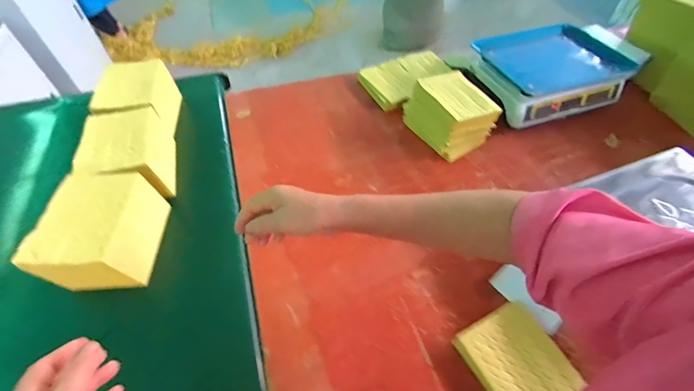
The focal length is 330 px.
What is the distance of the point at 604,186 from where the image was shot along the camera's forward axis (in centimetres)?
55.0

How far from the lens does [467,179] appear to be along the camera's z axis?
0.69 meters

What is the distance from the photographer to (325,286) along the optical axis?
547 mm

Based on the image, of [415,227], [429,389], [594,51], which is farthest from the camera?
[594,51]

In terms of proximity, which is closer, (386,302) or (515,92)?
(386,302)

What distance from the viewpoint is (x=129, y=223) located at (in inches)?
20.39

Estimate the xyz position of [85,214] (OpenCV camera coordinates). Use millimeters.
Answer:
(-382, 28, 477)

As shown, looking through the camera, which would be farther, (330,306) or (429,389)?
(330,306)

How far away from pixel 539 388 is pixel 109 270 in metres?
0.62

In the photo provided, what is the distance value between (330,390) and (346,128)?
0.54m

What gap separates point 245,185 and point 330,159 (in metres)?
0.19

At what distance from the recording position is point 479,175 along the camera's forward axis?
69.5 cm

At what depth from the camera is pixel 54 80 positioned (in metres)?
1.61

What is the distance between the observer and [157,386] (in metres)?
0.47

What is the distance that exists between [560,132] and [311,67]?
174.6cm

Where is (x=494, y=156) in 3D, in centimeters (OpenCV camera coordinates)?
(32.1, -8.4, 70.7)

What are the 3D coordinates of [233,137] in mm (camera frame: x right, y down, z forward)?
(-260, -132, 747)

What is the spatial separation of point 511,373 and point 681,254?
11.97 inches

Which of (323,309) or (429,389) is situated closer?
(429,389)

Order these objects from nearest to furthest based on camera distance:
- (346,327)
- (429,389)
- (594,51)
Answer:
(429,389) → (346,327) → (594,51)

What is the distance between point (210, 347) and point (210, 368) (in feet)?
0.11

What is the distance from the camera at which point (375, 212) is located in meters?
0.38

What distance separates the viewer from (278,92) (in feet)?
2.82
